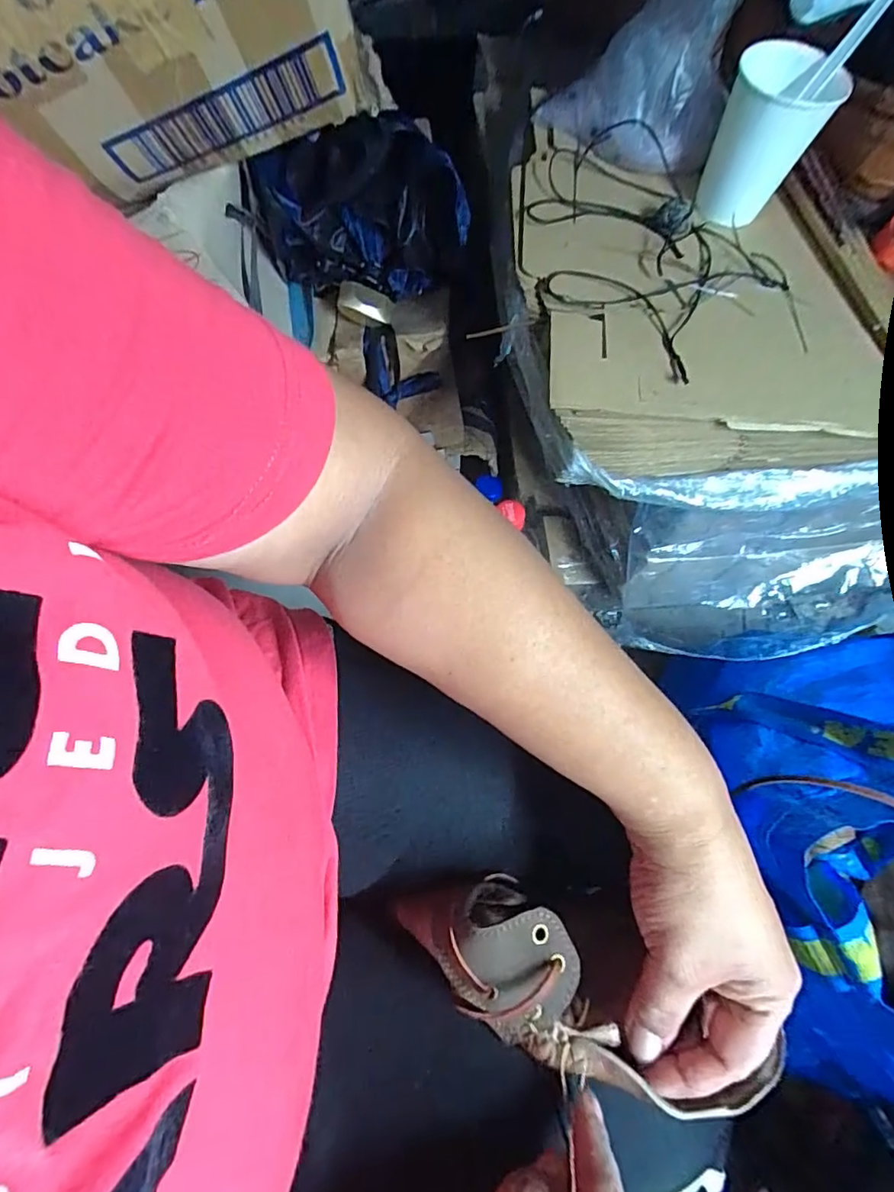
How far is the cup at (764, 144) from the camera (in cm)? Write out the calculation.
Edges: (824, 54), (698, 216)
Actual size ≈ 15.1 cm
Size in pixels = sqrt((824 - 698)^2 + (216 - 54)^2) = 205 px
Focal length ≈ 550 px
Distance = focal length * actual size / size in pixels = 550 * 15.1 / 205 = 40.5 cm
